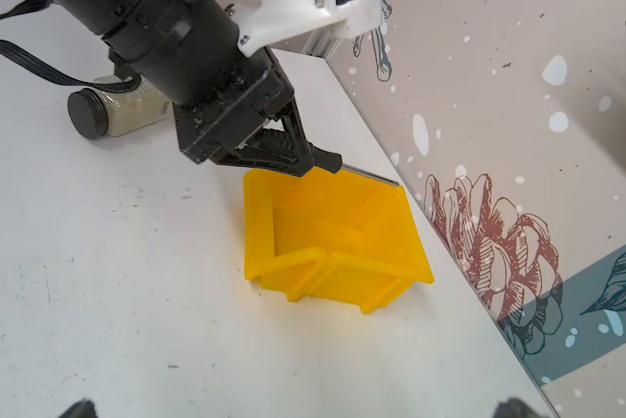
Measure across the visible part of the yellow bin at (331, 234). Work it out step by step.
Physical span ≈ 18.3 cm
Edges: (245, 242), (419, 239)
Apparent span = √((419 - 245)² + (242 - 239)²) = 174 px
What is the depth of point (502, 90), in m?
0.571
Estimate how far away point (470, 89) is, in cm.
60.5
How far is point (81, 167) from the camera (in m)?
0.378
